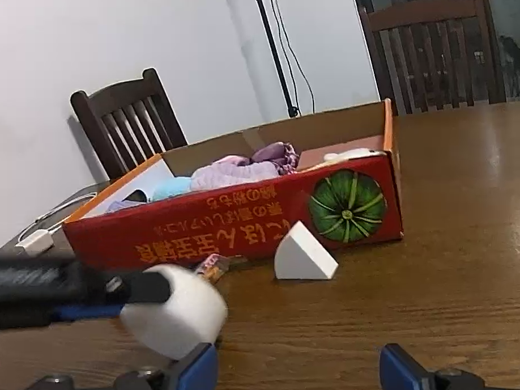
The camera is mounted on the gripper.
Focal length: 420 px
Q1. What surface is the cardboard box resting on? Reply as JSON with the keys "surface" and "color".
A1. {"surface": "wooden table", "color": "brown"}

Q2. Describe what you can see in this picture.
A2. An open red cardboard box with Japanese writing and a picture of a green pumpkin holds several soft, cloth-like items. In front of it are a small white block, a little colorful packet and a blurry white rounded object near dark gripper parts. Dark wooden chairs and a pale wall are in the background.

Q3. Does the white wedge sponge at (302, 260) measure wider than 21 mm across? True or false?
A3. true

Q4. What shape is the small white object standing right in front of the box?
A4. It is wedge-shaped, with a curved side and a pointed top.

